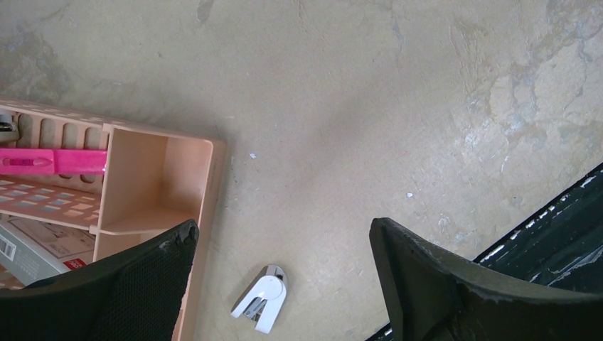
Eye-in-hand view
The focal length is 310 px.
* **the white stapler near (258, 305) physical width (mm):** 38
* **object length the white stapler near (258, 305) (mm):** 59
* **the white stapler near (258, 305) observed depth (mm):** 307
